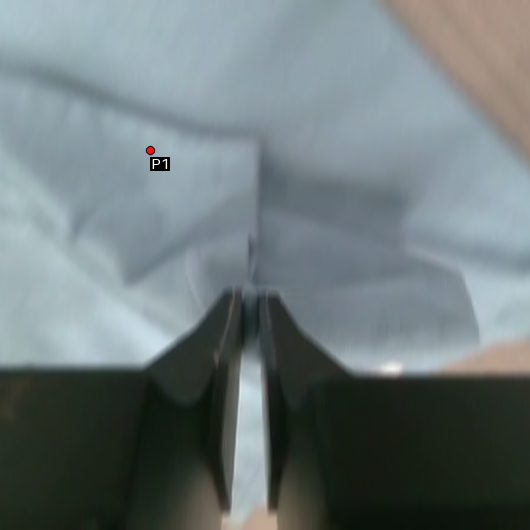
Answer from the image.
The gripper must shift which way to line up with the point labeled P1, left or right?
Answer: left
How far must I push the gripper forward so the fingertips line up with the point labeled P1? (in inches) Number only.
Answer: 3.0
